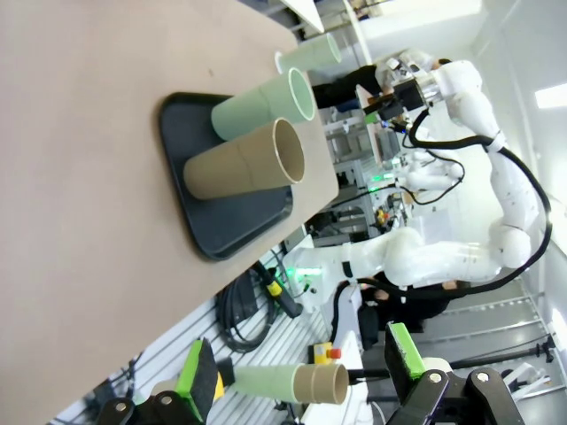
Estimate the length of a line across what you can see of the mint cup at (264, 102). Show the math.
True size ≈ 17.4 cm
Edges: (211, 116), (312, 91)
Size in the image = √((312 - 211)² + (116 - 91)²) = 104 px
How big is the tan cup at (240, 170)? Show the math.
True size ≈ 16.7 cm
Edges: (192, 192), (300, 145)
Size in the image = √((300 - 192)² + (192 - 145)²) = 118 px
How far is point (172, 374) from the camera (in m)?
0.523
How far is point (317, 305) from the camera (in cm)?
99.7
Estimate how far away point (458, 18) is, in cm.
319.1
